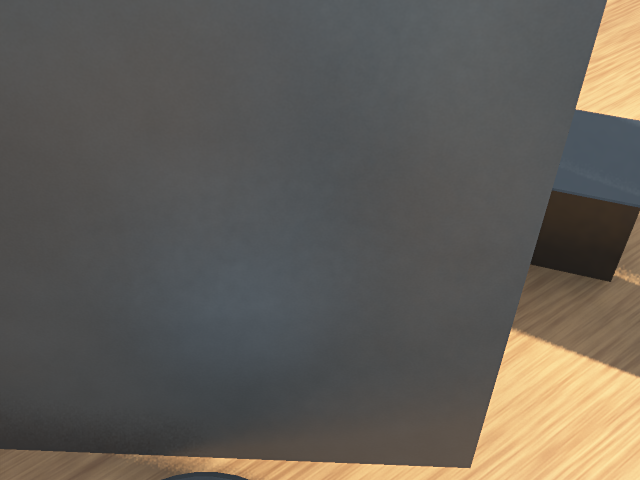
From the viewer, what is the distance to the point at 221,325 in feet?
0.836

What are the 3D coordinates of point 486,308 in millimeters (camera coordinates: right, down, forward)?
(53, 22, 243)

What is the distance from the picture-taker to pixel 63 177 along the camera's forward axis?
0.212 m

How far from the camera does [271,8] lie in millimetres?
174

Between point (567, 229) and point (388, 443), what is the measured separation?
0.144 meters

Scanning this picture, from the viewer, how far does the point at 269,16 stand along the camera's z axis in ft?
0.575

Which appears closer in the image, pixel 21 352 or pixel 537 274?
pixel 21 352

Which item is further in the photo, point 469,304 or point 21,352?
point 21,352

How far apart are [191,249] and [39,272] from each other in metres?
0.051

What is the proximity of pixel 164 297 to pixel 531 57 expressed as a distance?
0.440 ft

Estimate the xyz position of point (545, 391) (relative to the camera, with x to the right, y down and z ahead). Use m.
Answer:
(0.100, 0.067, 0.340)

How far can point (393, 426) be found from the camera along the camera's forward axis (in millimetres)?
294

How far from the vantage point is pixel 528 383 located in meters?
0.343

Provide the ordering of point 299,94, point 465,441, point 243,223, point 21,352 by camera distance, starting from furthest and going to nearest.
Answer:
point 465,441 > point 21,352 > point 243,223 > point 299,94

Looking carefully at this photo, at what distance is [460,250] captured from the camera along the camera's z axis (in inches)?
8.89

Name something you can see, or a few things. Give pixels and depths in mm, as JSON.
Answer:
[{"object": "box", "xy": [592, 197], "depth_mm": 355}]

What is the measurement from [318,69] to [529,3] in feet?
0.165

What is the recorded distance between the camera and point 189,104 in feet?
0.634
